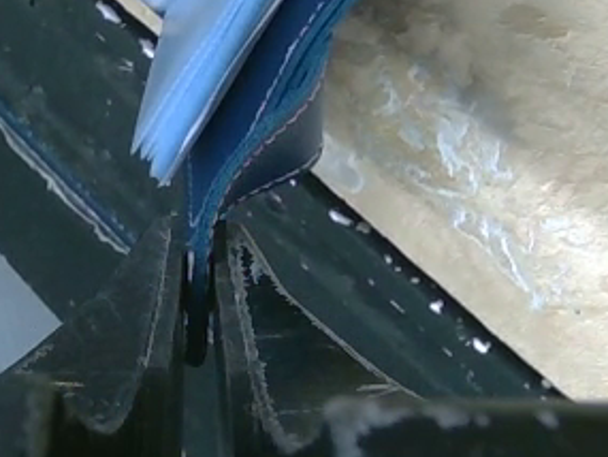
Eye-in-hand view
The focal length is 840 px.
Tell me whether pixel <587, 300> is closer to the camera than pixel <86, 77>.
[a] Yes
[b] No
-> a
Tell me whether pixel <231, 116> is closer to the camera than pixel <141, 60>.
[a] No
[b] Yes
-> b
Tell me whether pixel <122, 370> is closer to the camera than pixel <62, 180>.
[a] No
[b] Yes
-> b
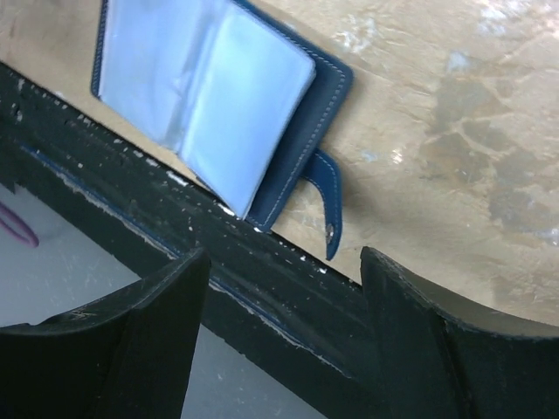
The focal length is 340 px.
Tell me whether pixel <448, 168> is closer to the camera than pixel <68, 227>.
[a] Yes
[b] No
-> a
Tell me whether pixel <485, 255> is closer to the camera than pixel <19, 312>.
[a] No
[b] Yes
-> b
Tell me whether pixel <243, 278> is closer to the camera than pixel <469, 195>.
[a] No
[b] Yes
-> a
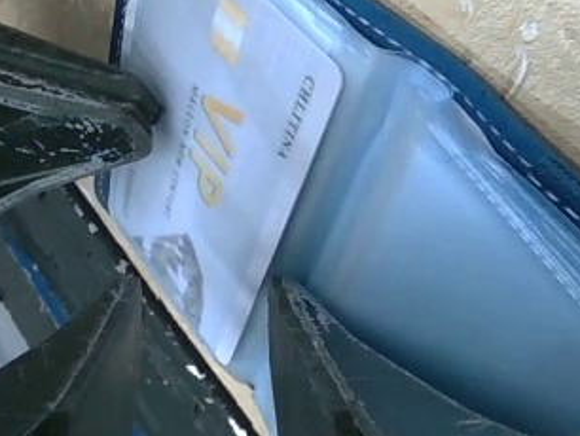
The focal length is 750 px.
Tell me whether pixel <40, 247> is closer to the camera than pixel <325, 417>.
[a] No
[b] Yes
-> a
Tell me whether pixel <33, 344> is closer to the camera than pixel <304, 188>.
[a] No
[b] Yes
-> a
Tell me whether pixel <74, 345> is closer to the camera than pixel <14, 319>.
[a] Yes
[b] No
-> a
